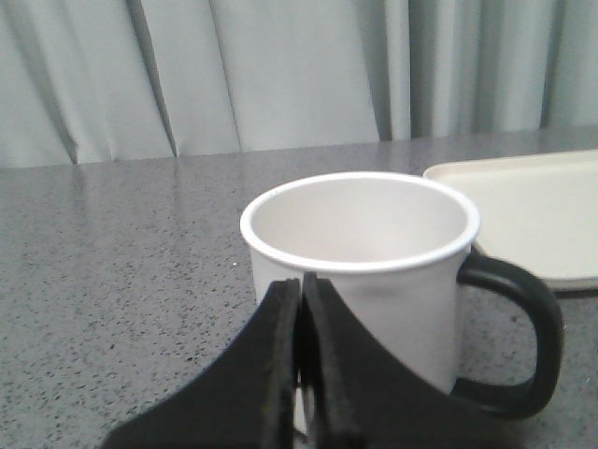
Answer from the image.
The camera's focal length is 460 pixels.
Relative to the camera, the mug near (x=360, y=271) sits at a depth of 14.4cm.
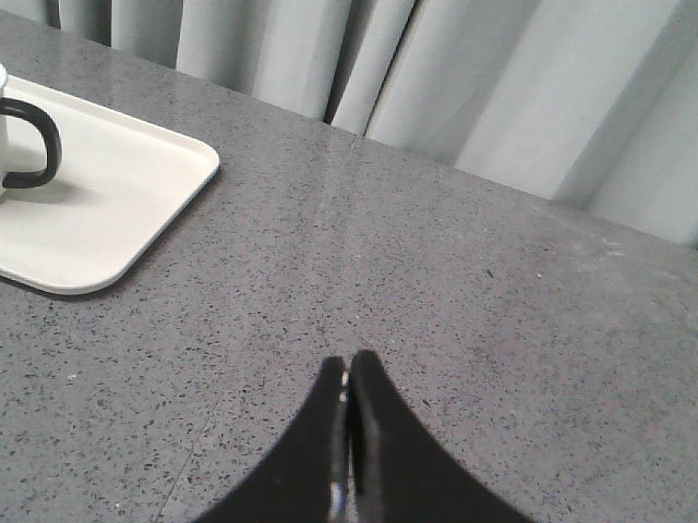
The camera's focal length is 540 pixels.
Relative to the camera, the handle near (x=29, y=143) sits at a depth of 45.1cm.
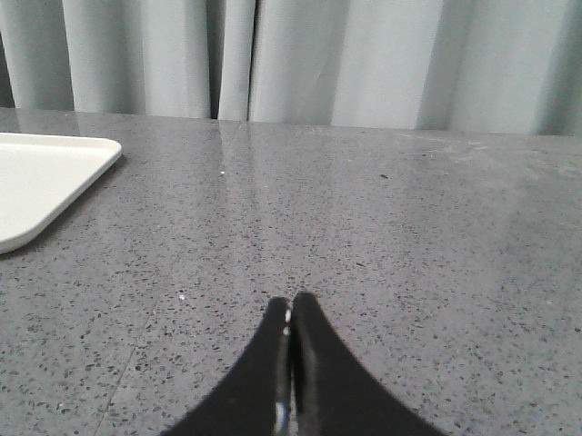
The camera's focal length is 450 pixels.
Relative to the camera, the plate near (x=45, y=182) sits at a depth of 39.3cm.
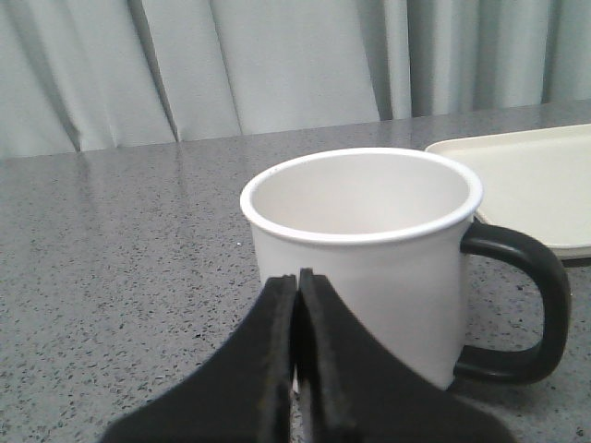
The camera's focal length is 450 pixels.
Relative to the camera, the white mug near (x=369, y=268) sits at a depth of 14.5cm.
